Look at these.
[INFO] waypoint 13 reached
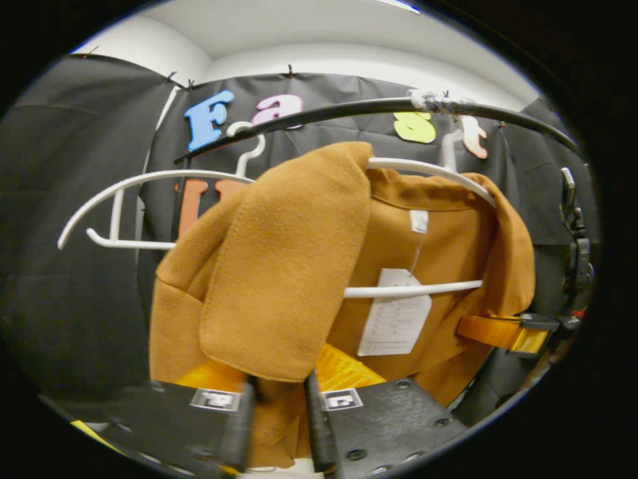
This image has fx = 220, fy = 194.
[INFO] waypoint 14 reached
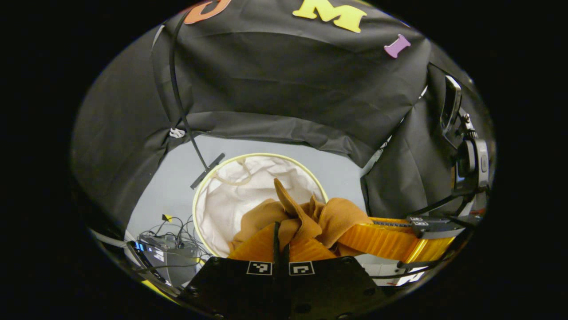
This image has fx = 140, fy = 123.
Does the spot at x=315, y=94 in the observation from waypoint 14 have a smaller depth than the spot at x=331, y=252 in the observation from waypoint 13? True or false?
False
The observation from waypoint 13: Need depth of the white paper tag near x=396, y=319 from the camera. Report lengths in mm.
132 mm
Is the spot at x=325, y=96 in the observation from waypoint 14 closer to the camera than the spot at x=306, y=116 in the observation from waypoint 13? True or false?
False
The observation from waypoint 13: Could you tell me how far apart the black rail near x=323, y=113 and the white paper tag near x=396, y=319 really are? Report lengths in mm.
206 mm
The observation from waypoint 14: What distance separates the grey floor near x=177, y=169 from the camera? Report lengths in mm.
872 mm
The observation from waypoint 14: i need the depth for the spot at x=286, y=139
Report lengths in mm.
1069 mm
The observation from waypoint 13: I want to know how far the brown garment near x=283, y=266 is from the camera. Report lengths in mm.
83 mm
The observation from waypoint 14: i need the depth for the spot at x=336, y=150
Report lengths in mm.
1085 mm
